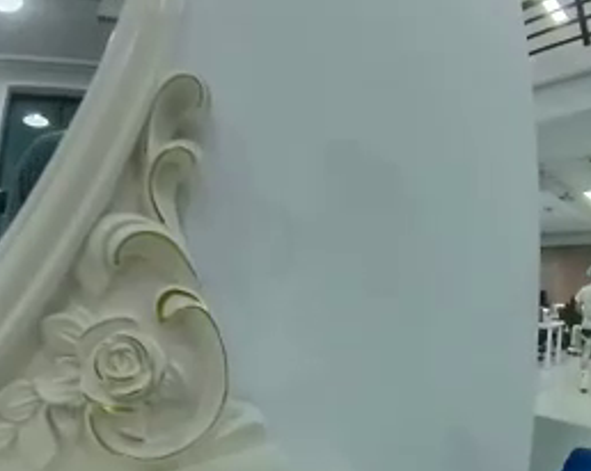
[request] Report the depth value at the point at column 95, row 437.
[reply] Depth: 0.228 m.
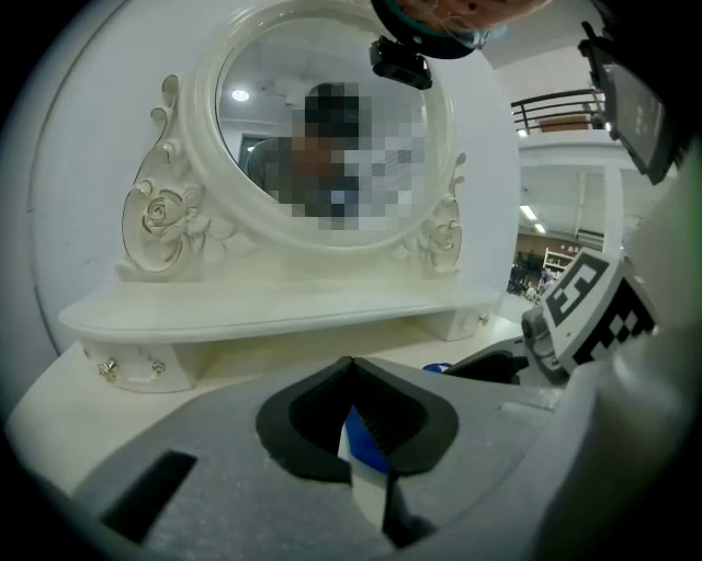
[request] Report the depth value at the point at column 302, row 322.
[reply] Depth: 0.150 m.
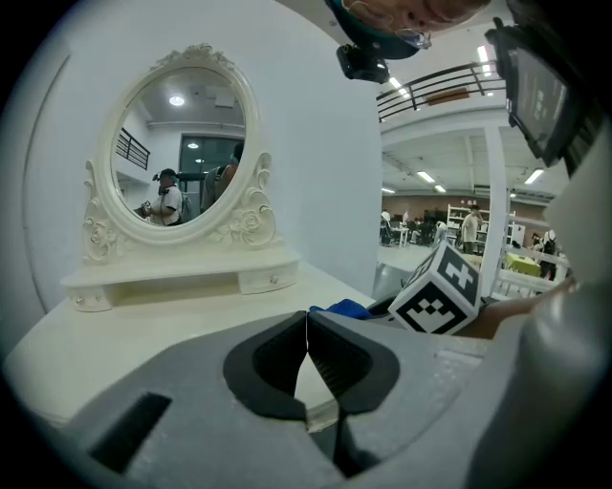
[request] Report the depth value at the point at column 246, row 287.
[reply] Depth: 0.446 m.
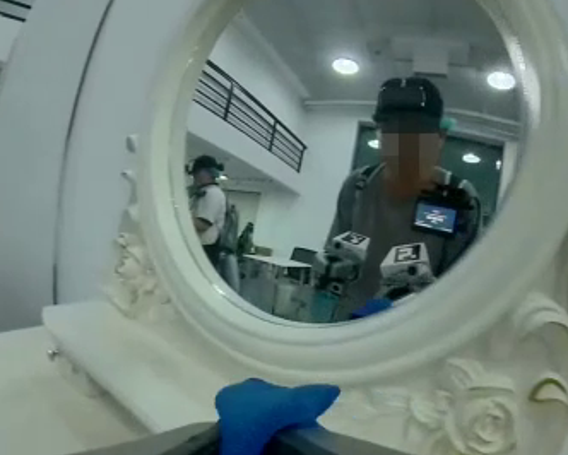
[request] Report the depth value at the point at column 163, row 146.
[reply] Depth: 0.394 m.
